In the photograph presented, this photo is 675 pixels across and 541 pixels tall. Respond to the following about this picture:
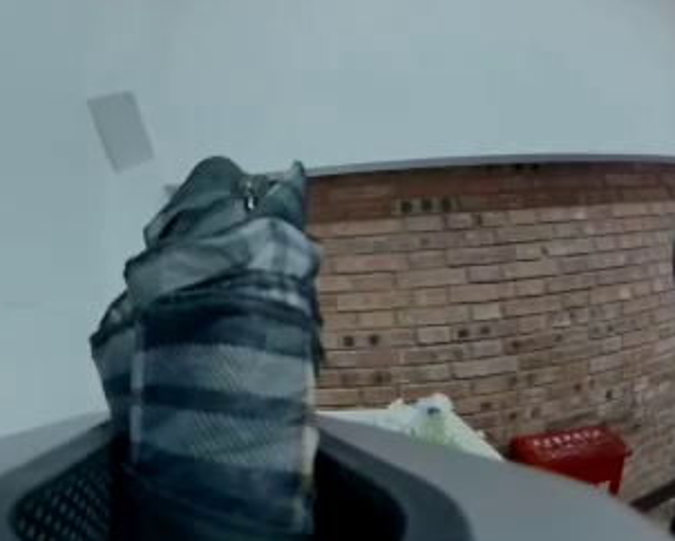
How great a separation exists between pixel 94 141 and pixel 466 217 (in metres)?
1.205

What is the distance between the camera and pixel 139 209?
84.8 centimetres

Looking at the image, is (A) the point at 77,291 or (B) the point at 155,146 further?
(B) the point at 155,146

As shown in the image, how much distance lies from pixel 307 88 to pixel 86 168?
2.347ft

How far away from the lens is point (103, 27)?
71.4cm

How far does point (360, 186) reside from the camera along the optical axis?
45.25 inches

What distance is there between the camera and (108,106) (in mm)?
711

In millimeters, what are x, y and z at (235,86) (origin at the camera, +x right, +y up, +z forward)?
(-289, 593, 958)

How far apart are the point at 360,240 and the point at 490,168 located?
21.18 inches

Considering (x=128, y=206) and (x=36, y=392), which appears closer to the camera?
(x=36, y=392)

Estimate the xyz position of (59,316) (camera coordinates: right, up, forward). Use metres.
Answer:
(-0.614, -0.120, 0.585)

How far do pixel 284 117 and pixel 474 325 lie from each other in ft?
2.938

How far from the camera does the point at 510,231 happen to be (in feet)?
3.958

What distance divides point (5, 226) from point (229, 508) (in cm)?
70.2

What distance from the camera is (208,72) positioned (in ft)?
3.116

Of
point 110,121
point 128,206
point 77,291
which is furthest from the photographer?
point 128,206

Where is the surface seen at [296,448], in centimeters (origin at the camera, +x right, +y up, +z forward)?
(-0.8, -4.4, 8.1)

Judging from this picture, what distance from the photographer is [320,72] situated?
99.7 centimetres

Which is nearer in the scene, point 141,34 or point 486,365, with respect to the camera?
point 141,34

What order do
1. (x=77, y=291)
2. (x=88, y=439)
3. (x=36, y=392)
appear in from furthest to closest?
(x=77, y=291)
(x=36, y=392)
(x=88, y=439)

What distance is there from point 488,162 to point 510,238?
0.270m

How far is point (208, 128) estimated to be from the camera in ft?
3.086

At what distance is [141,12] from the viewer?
0.757m
